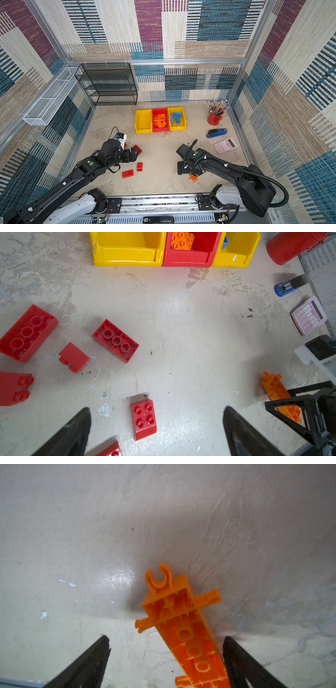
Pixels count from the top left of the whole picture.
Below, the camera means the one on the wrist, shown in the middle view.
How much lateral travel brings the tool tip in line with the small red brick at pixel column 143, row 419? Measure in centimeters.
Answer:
1.7 cm left
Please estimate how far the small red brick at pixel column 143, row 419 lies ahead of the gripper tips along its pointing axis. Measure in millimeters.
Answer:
~70 mm
